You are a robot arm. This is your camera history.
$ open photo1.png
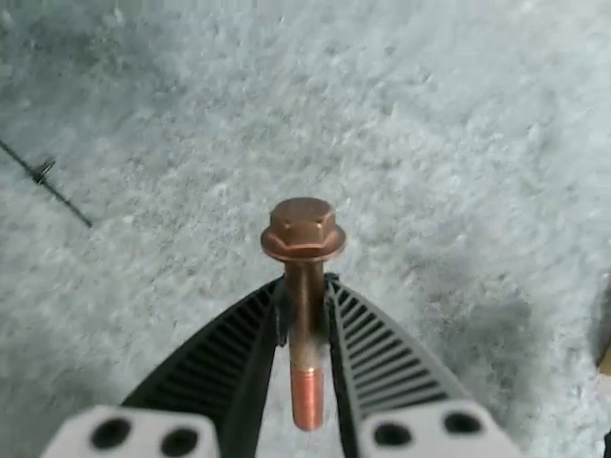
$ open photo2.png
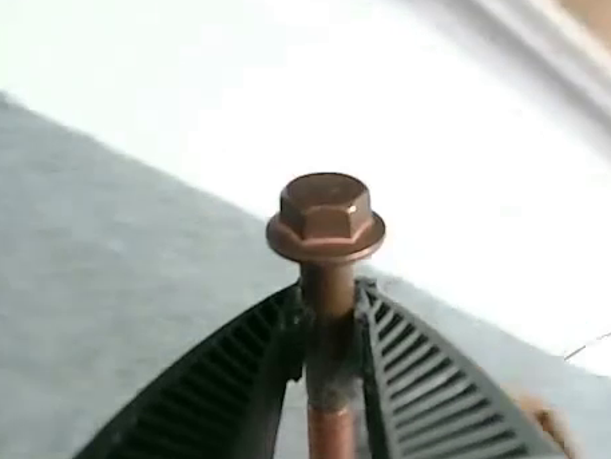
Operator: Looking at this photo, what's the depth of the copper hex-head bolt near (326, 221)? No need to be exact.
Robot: Somewhere near 120 mm.
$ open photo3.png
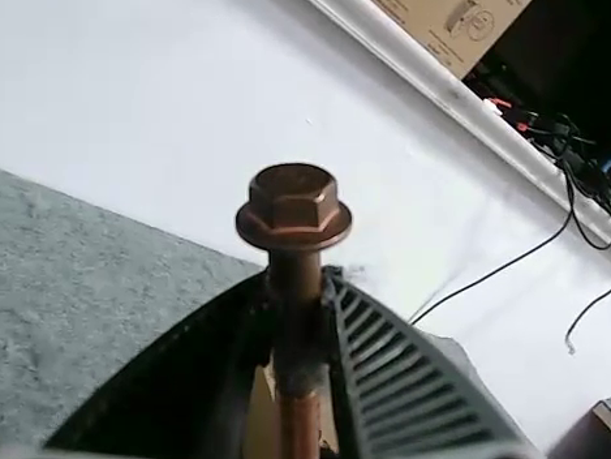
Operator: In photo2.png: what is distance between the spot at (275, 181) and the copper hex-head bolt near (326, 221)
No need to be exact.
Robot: It comes to 388 mm.
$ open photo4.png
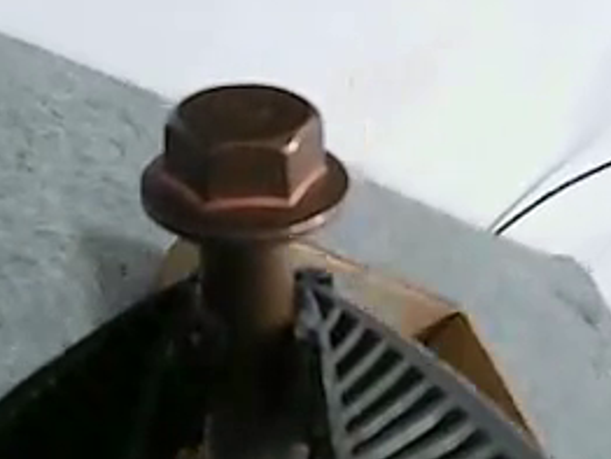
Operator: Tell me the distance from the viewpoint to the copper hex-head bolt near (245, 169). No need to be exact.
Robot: Roughly 120 mm from the viewpoint.
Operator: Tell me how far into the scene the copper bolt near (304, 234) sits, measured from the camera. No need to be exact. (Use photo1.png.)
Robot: About 121 mm from the camera.
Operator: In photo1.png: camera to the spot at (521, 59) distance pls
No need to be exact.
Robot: It's about 296 mm away.
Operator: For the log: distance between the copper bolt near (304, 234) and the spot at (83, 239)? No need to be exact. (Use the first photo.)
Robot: 151 mm
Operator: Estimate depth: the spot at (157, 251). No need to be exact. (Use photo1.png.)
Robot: Close to 230 mm.
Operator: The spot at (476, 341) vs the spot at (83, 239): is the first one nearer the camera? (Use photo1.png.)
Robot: No.
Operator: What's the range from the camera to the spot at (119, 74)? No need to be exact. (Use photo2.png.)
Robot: Its depth is about 429 mm.
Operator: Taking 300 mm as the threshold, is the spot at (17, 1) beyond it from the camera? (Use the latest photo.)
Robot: Yes.
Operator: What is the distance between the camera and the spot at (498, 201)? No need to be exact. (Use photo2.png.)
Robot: 571 mm from the camera.
